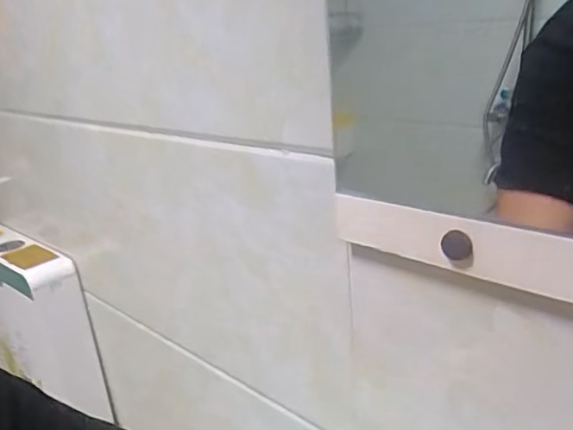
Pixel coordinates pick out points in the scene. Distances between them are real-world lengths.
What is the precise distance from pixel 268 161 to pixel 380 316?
0.163 m

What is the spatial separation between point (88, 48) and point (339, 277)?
44.1 cm

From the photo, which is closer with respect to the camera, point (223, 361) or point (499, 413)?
point (499, 413)

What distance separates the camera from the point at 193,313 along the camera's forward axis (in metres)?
0.721

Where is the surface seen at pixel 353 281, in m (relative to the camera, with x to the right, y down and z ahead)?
(0.055, 0.056, 0.474)

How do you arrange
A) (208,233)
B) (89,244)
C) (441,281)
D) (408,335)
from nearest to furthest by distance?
(441,281) < (408,335) < (208,233) < (89,244)

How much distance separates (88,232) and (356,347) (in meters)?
0.551

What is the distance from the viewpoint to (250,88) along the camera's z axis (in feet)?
1.725

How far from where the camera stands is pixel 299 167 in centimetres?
46.2

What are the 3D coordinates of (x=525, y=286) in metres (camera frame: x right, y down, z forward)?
(0.148, 0.045, 0.361)

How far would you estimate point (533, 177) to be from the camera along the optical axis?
0.771 meters

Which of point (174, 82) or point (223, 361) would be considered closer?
point (174, 82)

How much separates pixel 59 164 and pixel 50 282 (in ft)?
0.723

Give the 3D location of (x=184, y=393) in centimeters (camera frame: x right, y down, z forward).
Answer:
(-14.3, 24.9, 77.1)

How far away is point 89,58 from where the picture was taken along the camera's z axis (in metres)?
0.698

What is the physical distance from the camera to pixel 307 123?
1.716 ft

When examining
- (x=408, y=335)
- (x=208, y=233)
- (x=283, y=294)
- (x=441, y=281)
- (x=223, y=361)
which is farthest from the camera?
(x=223, y=361)

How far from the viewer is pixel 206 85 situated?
1.857 ft

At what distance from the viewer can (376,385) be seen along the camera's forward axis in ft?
1.675

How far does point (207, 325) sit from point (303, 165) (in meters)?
0.322

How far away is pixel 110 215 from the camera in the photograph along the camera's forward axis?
0.823 metres

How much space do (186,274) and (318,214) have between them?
0.970 ft

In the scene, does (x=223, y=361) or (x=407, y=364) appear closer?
(x=407, y=364)
